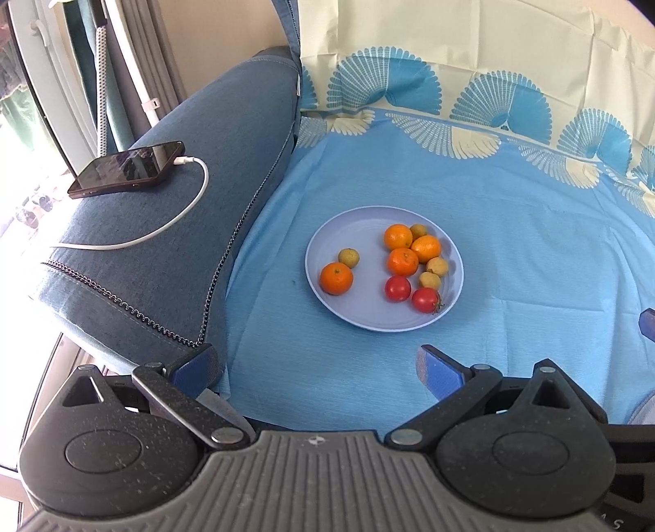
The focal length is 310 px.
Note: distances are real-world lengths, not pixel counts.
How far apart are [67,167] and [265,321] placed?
926 mm

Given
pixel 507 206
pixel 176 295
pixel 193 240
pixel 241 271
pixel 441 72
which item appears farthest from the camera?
pixel 441 72

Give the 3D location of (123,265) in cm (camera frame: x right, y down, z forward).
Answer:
(-17.1, -0.7, 22.5)

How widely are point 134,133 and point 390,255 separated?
768 mm

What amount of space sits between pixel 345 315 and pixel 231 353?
0.134 metres

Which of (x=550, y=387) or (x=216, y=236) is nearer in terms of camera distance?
(x=550, y=387)

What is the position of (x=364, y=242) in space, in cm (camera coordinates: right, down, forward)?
(5.9, -4.1, 39.2)

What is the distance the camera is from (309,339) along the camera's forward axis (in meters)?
0.325

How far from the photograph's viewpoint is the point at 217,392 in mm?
284

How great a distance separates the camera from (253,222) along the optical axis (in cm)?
42.4

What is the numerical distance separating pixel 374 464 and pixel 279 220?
406 millimetres

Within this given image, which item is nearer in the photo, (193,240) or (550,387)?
(550,387)

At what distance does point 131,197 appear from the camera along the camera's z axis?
0.262m

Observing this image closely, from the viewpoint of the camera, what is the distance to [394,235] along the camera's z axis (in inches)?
14.45

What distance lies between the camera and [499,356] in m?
0.289

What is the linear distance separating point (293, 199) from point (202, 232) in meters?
0.187

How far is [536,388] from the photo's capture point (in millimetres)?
71

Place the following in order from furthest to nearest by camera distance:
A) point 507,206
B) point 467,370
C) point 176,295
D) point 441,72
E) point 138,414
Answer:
point 441,72, point 507,206, point 176,295, point 467,370, point 138,414

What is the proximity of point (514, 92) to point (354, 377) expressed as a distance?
26.28 inches

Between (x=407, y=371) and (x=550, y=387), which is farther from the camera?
(x=407, y=371)

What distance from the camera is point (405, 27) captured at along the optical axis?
45.0 centimetres

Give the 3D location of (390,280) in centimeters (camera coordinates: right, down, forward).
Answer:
(8.0, 0.7, 33.7)

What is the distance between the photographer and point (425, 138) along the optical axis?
1.764 ft
